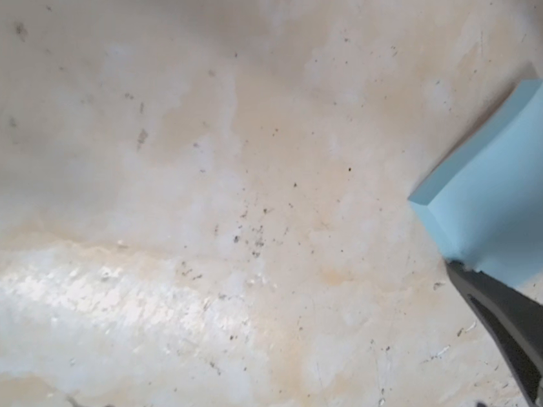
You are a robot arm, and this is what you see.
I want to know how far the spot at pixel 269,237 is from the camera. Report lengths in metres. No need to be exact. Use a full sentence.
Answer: The camera is separated from the spot at pixel 269,237 by 0.17 m.
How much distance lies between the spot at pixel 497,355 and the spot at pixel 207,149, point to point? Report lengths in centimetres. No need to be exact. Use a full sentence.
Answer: As the crow flies, the spot at pixel 497,355 to the spot at pixel 207,149 is 22 cm.
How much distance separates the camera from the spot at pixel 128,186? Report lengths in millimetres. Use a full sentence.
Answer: From the viewpoint of this photo, the spot at pixel 128,186 is 137 mm away.
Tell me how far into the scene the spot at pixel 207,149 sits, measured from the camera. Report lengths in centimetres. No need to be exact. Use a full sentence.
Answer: From the lens, the spot at pixel 207,149 is about 14 cm away.
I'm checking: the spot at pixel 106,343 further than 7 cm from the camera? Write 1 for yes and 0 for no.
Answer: 1
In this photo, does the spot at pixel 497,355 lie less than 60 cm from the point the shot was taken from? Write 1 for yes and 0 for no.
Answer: 1
